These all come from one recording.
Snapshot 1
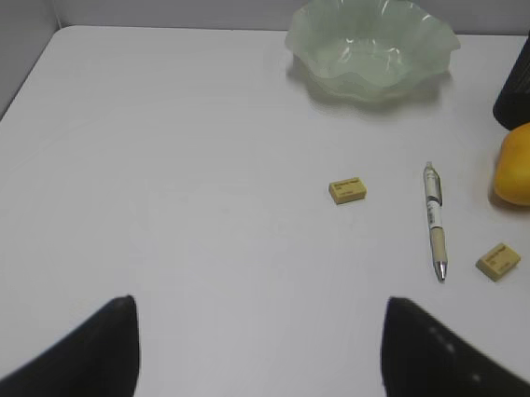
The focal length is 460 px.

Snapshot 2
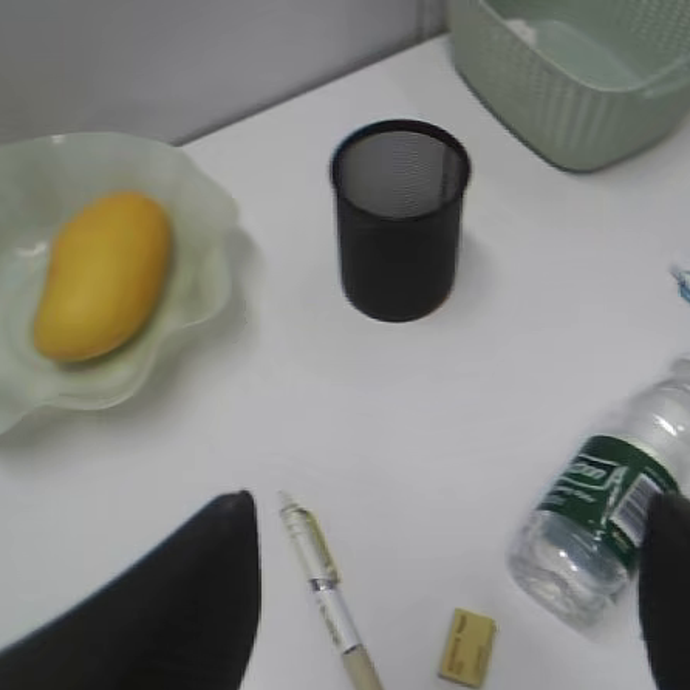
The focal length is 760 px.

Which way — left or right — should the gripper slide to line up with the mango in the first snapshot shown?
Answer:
right
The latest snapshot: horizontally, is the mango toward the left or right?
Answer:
left
